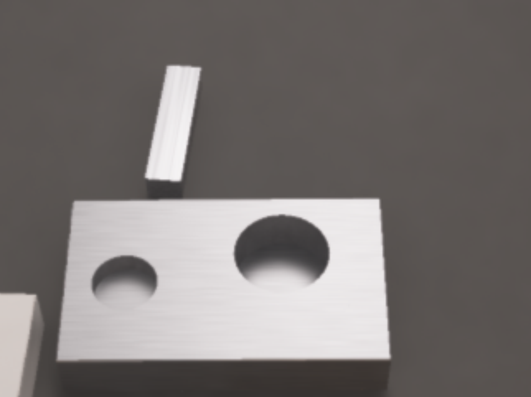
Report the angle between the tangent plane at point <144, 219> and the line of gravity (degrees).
90 degrees
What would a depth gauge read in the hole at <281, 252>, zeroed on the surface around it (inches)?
0.7 inches
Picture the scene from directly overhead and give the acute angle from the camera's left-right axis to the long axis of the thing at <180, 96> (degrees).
84 degrees
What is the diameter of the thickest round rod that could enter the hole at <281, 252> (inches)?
1.4 inches
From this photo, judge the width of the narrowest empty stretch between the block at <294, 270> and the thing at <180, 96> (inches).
0.6 inches
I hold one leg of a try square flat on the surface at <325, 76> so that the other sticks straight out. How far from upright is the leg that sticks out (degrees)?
0 degrees
